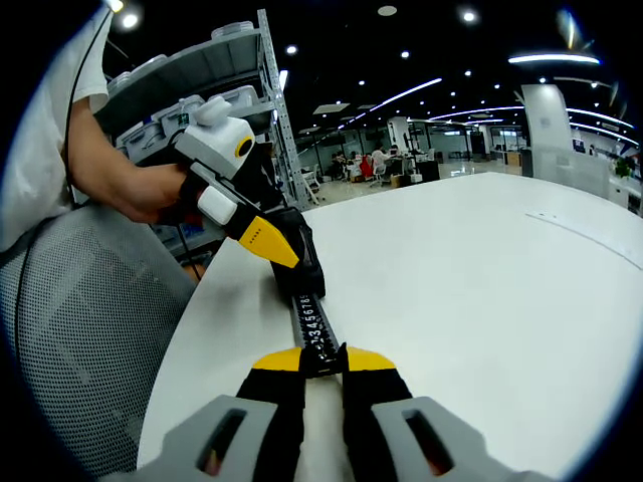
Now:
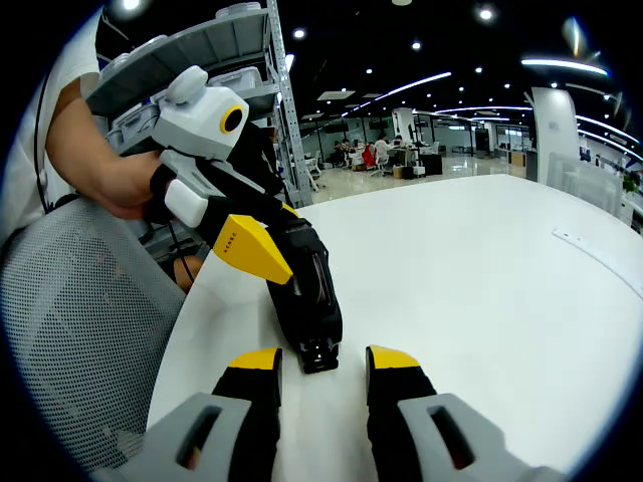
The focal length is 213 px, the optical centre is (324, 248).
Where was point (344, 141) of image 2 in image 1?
[341, 153]
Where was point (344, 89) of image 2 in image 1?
[338, 102]
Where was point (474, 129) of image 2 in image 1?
[469, 132]
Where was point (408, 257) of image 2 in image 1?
[385, 243]
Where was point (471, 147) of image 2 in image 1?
[468, 151]
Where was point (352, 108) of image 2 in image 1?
[347, 121]
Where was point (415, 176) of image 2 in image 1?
[412, 183]
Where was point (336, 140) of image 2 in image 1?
[333, 152]
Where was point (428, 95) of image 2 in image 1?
[421, 103]
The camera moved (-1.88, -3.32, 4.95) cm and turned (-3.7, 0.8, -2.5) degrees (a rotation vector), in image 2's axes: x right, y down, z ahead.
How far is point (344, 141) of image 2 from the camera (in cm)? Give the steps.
In image 1: (341, 153)
Lens distortion: too large to triangulate
Estimated depth: about 568.3 cm
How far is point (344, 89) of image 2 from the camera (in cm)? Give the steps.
In image 1: (338, 102)
Lens distortion: too large to triangulate
Estimated depth: about 443.5 cm
